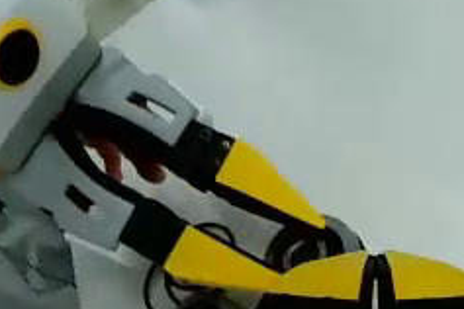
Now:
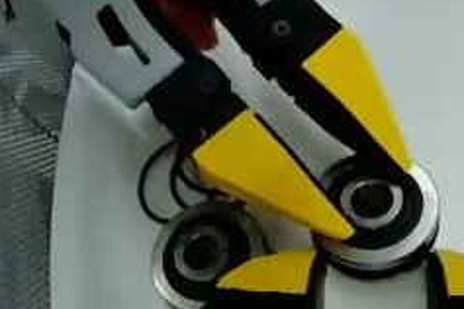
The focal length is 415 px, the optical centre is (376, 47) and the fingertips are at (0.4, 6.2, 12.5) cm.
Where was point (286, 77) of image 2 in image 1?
[214, 188]
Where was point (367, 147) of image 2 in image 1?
[288, 220]
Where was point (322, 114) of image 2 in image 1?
[249, 207]
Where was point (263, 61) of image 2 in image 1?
[196, 180]
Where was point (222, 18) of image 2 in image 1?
[157, 155]
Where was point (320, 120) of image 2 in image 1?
[251, 210]
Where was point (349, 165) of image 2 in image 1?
[284, 235]
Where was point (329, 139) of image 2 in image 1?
[265, 221]
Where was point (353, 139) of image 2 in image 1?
[278, 217]
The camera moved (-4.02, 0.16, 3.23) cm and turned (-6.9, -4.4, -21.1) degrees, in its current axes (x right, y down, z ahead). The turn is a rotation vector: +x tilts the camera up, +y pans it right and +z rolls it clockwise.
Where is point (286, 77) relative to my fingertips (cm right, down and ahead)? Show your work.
Match in image 1: (214, 188)
Lens distortion: too large to triangulate
Depth by eye: about 13.2 cm
Right of the camera = (x - centre x) * depth / focal length = (286 - 376) * 13.2 / 415 = -2.9 cm
Down from the camera = (y - centre y) * depth / focal length = (77 - 47) * 13.2 / 415 = 1.0 cm
From the fingertips = (right, down, depth) - fingertips = (-2.9, 1.0, 13.2) - (0.4, 6.2, 12.5) = (-3.3, -5.2, 0.7) cm
Would the fingertips close on that exact spot? no
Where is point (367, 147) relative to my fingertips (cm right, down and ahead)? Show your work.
Match in image 1: (288, 220)
Lens distortion: too large to triangulate
Depth by eye: about 13.1 cm
Right of the camera = (x - centre x) * depth / focal length = (367 - 376) * 13.1 / 415 = -0.3 cm
Down from the camera = (y - centre y) * depth / focal length = (147 - 47) * 13.1 / 415 = 3.2 cm
From the fingertips = (right, down, depth) - fingertips = (-0.3, 3.2, 13.1) - (0.4, 6.2, 12.5) = (-0.7, -3.0, 0.6) cm
Would the fingertips close on that exact spot? no
